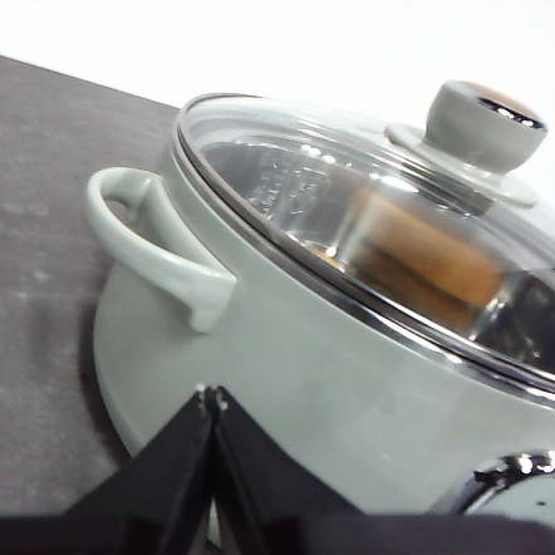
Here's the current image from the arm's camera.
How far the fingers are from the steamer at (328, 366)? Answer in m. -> 0.062 m, roughly.
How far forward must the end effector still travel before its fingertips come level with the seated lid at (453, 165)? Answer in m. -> 0.121 m in the pointing direction.
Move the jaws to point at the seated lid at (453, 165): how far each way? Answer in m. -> Translate 0.099 m right and 0.038 m up.
